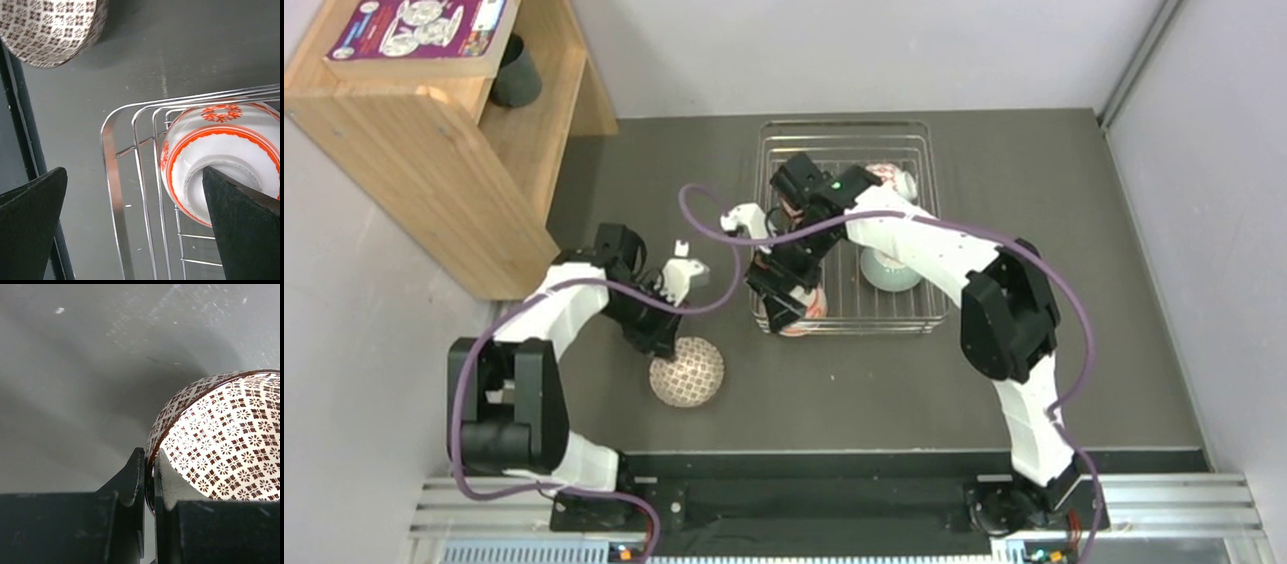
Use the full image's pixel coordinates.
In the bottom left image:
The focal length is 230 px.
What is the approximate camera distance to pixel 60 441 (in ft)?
0.555

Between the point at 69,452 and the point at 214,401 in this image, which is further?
the point at 69,452

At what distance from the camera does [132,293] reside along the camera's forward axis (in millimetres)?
134

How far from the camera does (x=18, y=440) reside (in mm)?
161

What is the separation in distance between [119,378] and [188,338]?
56 mm

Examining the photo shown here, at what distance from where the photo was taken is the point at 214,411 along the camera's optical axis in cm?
15.9

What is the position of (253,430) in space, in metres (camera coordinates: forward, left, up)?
(0.163, -0.084, -0.004)

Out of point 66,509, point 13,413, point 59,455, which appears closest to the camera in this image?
point 66,509

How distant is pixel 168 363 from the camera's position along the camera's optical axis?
0.161 meters

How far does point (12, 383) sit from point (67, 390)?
0.032 metres

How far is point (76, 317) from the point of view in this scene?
133mm

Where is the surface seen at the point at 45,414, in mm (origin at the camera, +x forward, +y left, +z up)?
(157, 64, 7)

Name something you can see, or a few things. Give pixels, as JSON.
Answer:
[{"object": "beige-brown mesh bowl", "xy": [240, 436]}]

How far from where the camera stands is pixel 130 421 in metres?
0.176

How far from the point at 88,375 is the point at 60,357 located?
2.0cm

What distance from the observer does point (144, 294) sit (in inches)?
5.36

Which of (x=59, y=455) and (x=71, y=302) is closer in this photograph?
(x=71, y=302)

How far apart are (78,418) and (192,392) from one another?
0.278 ft
